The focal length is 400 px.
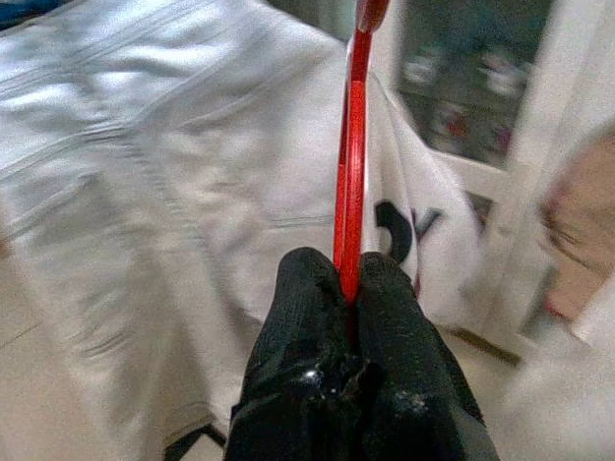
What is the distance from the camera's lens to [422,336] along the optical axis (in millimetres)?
68

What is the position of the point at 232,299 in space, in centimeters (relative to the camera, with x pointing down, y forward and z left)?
(7.8, 45.7, 8.6)

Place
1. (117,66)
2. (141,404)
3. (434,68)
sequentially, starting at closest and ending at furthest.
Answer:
(117,66) → (141,404) → (434,68)

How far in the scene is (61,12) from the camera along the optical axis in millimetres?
275

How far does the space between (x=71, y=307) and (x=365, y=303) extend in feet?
1.182

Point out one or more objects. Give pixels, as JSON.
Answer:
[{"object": "red hanger", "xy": [352, 171]}]

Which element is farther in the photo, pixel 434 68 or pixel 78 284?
pixel 434 68

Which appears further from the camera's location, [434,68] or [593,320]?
[434,68]

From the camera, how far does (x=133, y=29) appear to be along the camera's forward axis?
11.37 inches

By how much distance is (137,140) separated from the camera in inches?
13.20

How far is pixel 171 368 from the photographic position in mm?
445

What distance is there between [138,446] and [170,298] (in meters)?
0.169

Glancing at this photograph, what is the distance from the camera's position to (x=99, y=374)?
38.3 centimetres

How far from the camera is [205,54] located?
0.311 meters

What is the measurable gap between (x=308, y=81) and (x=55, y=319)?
0.307m

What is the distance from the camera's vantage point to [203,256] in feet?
1.379

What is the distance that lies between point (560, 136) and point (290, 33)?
527 mm

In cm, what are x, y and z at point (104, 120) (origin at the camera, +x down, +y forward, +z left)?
(-8.8, 31.6, 16.2)
